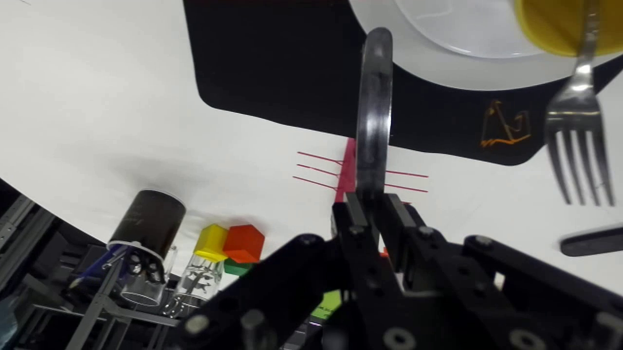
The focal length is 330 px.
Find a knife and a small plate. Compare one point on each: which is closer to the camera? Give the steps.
Knife: pixel (374, 112), depth ≈ 15.8 cm
Small plate: pixel (462, 29), depth ≈ 24.2 cm
Comparison: 15.8 < 24.2
Closer: knife
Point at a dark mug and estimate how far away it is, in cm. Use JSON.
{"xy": [151, 218], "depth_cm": 52.9}
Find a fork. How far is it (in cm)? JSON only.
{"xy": [576, 114], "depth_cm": 15.8}
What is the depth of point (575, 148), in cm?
16.0
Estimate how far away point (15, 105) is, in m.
0.440
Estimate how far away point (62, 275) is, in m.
2.943
